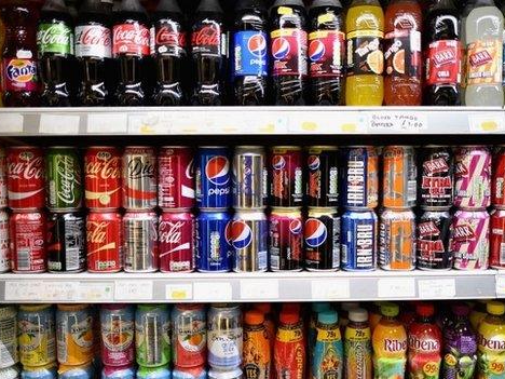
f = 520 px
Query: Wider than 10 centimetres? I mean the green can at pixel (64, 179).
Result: Nope.
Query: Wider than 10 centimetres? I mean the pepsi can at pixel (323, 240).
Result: Nope.
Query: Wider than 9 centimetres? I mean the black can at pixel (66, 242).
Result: Nope.
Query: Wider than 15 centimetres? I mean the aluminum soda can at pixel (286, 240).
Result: Nope.
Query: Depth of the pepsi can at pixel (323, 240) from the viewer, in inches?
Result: Approx. 38.0 inches.
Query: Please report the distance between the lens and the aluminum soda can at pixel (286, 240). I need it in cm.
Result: Approx. 96.3 centimetres.
